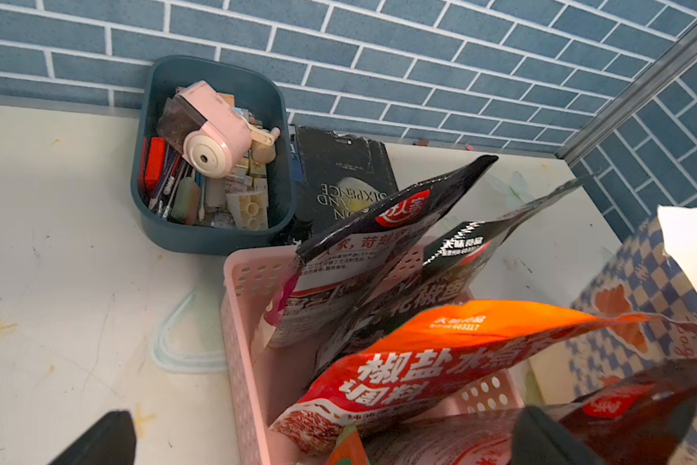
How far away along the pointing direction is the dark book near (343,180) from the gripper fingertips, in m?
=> 0.417 metres from the fingertips.
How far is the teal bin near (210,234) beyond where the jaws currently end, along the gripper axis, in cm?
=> About 26.7 centimetres.
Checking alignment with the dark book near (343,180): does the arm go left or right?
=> It's right for the dark book near (343,180).
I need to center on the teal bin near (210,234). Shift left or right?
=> Left!
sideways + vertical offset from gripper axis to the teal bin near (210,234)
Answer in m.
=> Move the gripper 0.109 metres left and 0.123 metres down.
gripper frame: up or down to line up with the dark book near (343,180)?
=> Shift down.
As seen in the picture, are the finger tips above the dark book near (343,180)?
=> No.
